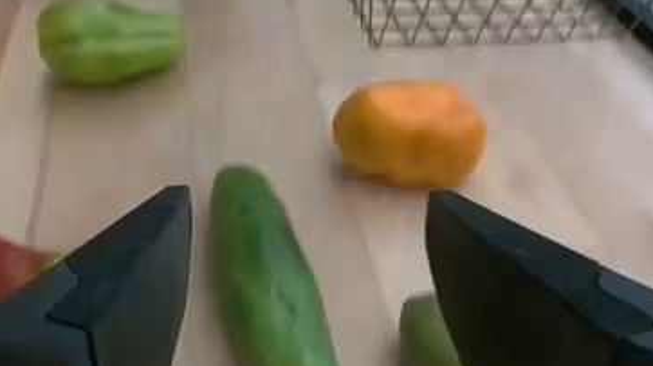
Please tell me if, in the camera image, the end effector must shift up or down to be aimed at the cucumber at 269,298. Answer: down
How far should the hand move laterally to line up with the cucumber at 269,298? (Unit: mm) Answer: left: 7
Tell me whether the jaws would still fall short of the cucumber at 269,298 once pushed 60mm along their axis. Answer: Yes.
